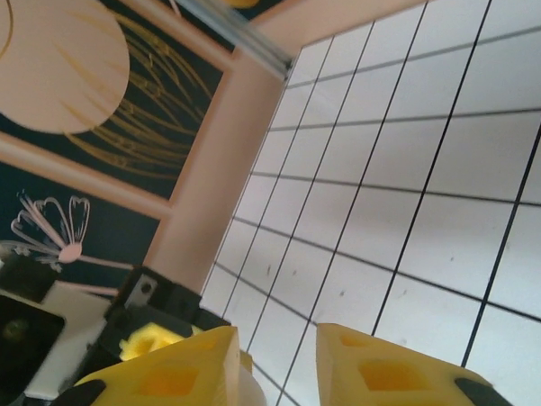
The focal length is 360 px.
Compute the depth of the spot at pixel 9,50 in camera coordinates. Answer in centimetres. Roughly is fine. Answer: 58
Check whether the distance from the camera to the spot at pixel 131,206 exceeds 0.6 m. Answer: Yes
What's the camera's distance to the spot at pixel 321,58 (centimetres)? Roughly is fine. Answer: 70
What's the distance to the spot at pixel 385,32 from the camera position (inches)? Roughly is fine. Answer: 23
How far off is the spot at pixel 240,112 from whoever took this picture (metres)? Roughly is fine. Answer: 0.82
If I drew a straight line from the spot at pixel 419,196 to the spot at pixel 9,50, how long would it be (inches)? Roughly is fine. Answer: 26
